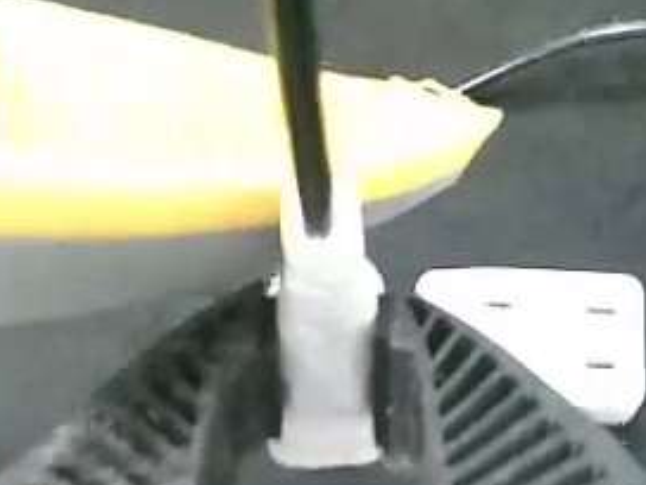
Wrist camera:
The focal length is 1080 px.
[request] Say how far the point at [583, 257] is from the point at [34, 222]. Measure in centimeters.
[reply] Approximately 17.4 cm.
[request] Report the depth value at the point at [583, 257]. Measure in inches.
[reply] I'd estimate 9.8 in.
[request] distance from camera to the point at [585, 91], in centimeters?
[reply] The camera is 26.4 cm from the point at [585, 91].
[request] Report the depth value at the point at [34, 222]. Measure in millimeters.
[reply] The camera is 97 mm from the point at [34, 222].
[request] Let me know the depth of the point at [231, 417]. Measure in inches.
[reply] Estimated at 4.4 in.
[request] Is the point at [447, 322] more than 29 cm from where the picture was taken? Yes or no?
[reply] No
